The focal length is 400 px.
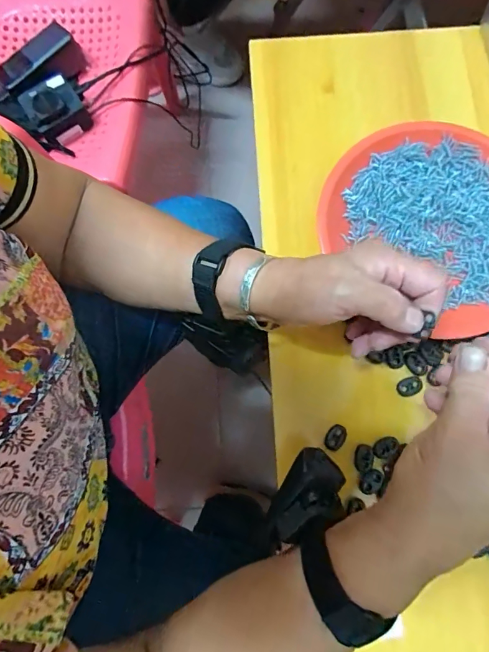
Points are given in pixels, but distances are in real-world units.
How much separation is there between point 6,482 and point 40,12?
2.555 ft

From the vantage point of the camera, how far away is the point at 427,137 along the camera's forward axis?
363mm

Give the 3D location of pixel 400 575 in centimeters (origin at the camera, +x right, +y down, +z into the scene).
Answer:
(7.9, 12.7, 20.2)

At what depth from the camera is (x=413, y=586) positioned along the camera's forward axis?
204 millimetres

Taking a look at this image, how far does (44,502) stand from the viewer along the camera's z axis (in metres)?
0.228

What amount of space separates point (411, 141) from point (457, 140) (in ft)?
0.133

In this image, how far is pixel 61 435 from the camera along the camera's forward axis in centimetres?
25.2

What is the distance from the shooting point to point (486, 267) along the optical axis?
1.149 feet

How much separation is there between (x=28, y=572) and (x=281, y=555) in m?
0.150

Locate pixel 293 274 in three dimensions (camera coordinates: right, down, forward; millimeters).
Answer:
(33, -34, 264)

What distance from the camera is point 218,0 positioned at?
0.705 meters

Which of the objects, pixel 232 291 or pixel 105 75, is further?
pixel 105 75

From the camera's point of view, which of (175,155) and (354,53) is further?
(175,155)

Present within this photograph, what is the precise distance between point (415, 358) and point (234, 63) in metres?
0.910

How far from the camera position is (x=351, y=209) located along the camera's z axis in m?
0.364

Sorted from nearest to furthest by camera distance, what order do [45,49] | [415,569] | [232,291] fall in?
[415,569] → [232,291] → [45,49]

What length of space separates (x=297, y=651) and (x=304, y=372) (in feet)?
0.629

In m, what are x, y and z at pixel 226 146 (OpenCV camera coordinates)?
(-0.046, -0.462, 1.021)

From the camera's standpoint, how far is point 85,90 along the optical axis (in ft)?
2.070

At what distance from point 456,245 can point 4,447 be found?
14.83 inches

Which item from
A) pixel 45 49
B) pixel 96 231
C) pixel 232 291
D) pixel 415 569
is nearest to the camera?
pixel 415 569

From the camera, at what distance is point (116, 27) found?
0.647 metres
